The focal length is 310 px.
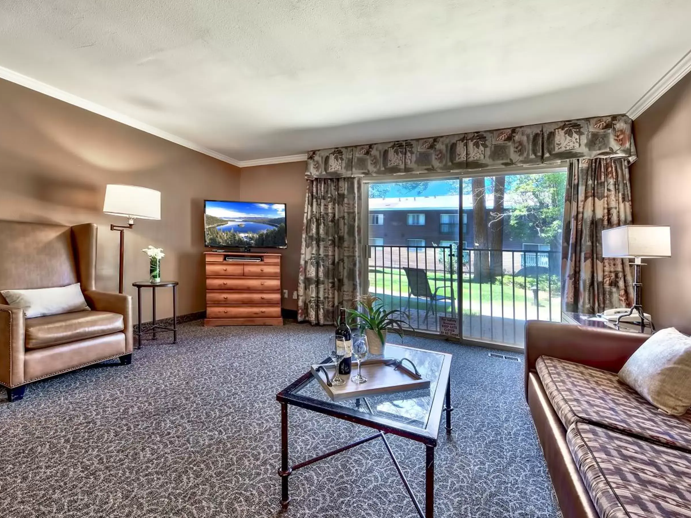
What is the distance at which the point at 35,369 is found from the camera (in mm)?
2041

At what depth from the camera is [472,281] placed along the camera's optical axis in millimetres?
3574

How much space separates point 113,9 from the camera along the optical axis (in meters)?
1.66

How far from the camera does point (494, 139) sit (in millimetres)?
3279

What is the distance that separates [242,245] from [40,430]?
2688 mm

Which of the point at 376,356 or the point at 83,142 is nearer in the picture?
the point at 376,356

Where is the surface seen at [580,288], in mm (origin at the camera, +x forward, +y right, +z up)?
(3008, 2254, -280)

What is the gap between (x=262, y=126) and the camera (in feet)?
10.8

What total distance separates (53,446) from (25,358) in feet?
2.60

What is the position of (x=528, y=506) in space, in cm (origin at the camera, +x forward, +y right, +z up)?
(130, 75, -101)

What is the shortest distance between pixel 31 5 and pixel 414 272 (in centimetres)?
382

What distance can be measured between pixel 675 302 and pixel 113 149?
5120 millimetres

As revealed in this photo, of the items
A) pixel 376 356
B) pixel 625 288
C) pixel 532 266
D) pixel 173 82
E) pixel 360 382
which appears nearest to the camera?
pixel 360 382

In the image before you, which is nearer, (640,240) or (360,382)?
(360,382)

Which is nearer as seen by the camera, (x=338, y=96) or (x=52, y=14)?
(x=52, y=14)

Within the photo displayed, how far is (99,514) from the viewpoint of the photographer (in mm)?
1203

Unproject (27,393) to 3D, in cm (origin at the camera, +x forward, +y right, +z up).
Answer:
(208, -219, -92)

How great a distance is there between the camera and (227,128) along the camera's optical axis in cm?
337

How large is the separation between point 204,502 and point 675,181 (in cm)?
344

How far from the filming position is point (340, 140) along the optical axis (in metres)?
3.73

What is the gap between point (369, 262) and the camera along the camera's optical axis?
13.5ft

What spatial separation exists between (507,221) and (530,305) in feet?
3.44

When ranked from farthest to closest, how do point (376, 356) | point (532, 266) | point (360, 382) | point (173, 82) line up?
point (532, 266), point (173, 82), point (376, 356), point (360, 382)
